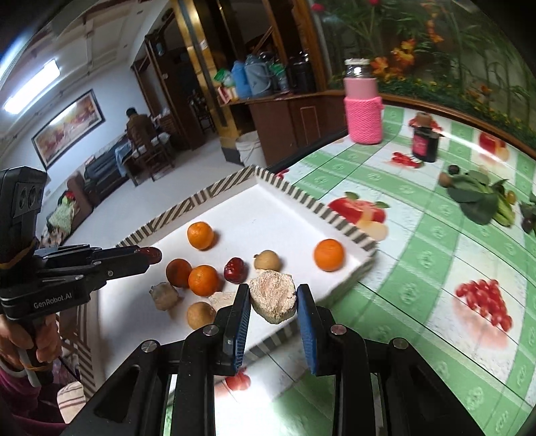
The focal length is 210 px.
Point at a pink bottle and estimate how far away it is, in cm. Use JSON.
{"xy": [363, 106], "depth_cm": 31.2}
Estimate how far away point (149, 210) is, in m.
2.098
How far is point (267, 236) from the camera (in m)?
0.245
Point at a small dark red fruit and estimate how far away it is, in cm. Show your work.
Location: (235, 271)
Edge pixels: (235, 257), (235, 283)
Apparent span = 283 - 257 = 26 px
Physical span ~ 2.7 cm
Depth = focal length * physical span / apparent span = 210 * 2.7 / 26 = 21.8 cm
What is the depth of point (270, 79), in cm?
118.0
